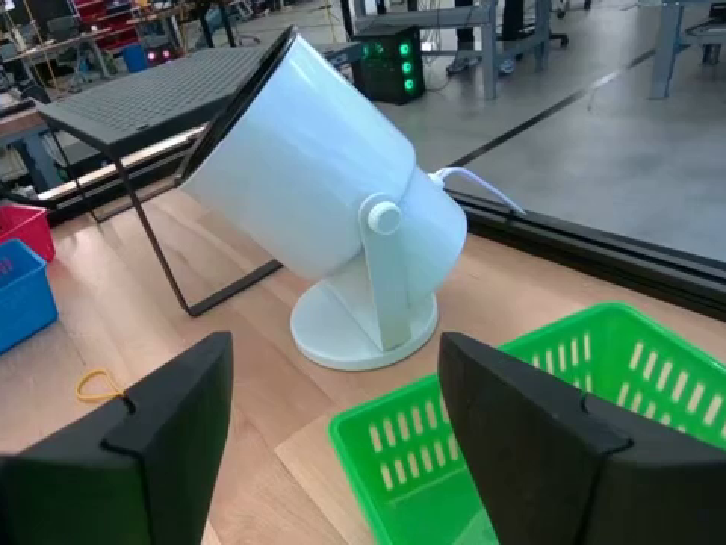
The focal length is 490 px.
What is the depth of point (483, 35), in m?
2.852
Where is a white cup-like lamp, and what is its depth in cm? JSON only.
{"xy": [300, 164], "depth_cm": 23.5}
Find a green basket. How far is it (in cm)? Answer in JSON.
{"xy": [605, 348], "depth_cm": 23.5}
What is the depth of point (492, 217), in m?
0.399
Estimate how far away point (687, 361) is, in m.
0.202
